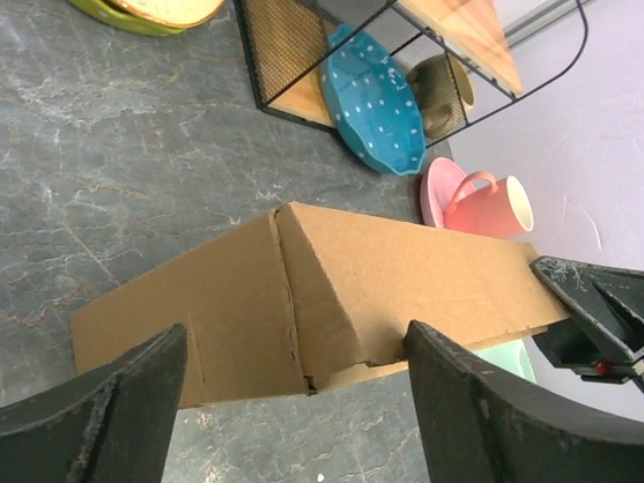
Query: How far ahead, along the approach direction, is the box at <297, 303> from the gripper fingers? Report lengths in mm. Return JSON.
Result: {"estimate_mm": 5}
